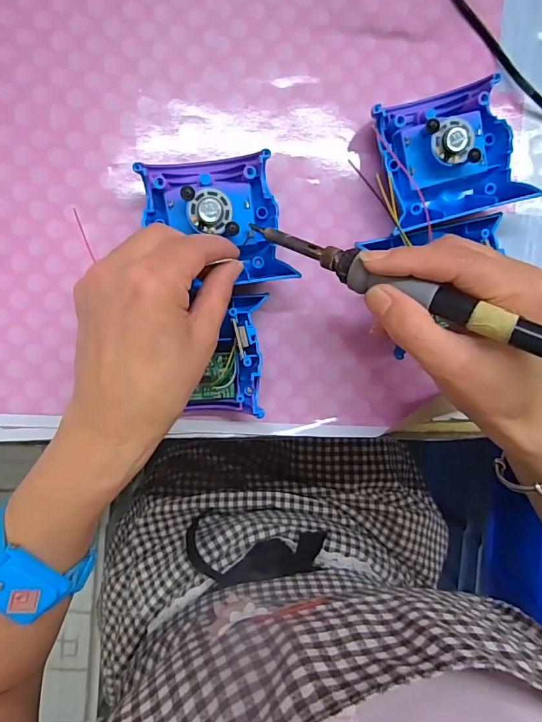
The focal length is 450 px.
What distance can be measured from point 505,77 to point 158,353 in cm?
30.6

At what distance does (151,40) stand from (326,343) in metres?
0.233

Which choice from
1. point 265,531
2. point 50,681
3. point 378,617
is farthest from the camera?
point 50,681

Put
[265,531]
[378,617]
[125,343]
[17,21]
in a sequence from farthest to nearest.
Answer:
[265,531], [17,21], [378,617], [125,343]

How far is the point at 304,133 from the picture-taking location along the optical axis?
0.310m

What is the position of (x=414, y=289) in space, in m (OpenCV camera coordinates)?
(0.071, -0.035, 0.224)

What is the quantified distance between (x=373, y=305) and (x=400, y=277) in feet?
0.062

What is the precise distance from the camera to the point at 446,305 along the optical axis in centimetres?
22.1

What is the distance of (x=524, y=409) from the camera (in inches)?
9.31

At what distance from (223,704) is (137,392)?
14.4 centimetres

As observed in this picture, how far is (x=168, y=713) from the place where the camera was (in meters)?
0.209

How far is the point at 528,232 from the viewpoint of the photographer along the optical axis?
1.059ft

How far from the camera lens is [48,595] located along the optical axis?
227 millimetres

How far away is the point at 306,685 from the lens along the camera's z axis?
0.623 ft

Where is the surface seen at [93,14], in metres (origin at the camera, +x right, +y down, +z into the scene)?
(-0.116, -0.227, 0.296)

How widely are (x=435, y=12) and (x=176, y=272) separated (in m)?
0.271

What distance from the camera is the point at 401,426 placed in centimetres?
33.2

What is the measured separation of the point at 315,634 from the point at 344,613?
0.026 metres

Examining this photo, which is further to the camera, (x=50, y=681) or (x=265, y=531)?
(x=50, y=681)

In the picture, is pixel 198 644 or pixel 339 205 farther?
pixel 339 205

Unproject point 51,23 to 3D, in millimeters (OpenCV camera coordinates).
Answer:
(-143, -220, 295)

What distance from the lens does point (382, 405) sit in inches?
12.71
